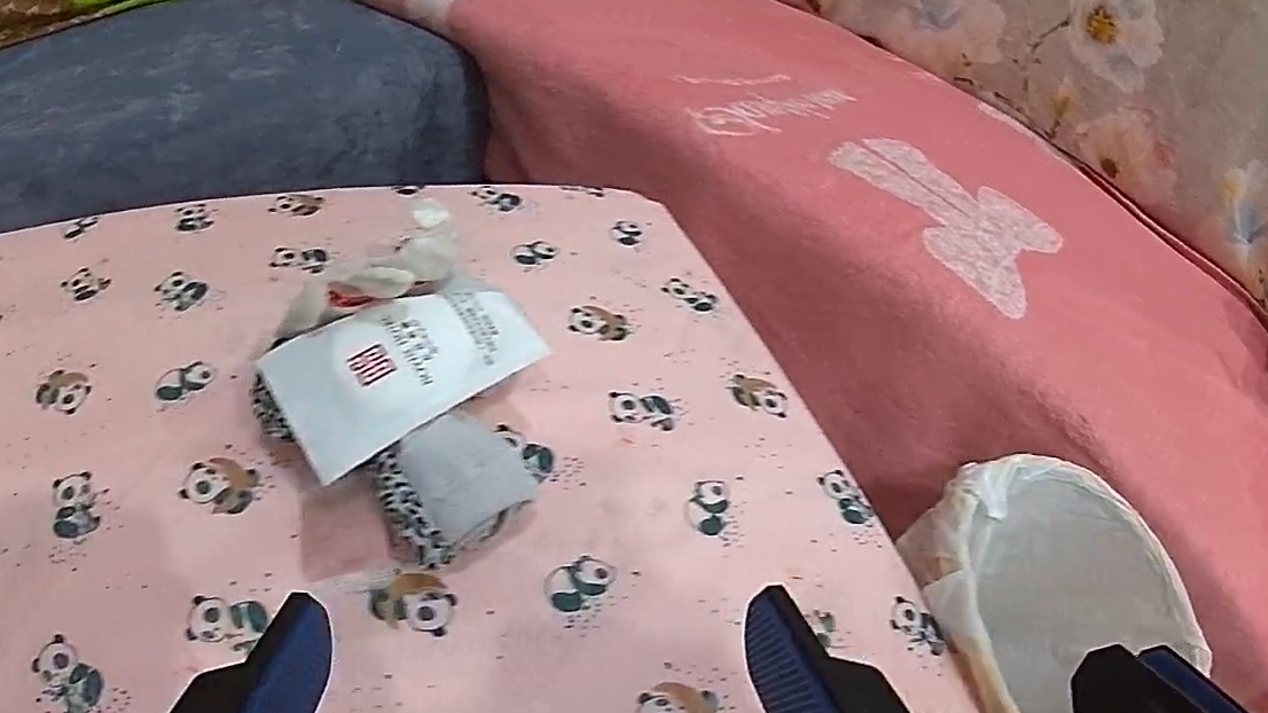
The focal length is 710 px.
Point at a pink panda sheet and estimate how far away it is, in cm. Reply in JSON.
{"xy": [17, 509], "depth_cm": 25.4}
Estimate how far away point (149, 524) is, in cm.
26.6
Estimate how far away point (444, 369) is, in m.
0.283
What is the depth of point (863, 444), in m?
0.519
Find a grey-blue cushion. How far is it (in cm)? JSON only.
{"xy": [259, 89], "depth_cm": 58.2}
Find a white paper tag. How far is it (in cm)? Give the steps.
Location: (386, 369)
Endpoints: (289, 423), (505, 295)
Span in the image = sqrt((505 - 289)**2 + (423 - 295)**2) = 251 px
Real span ~ 10.5 cm
Depth = focal length * real span / span in the image = 710 * 10.5 / 251 = 29.7 cm
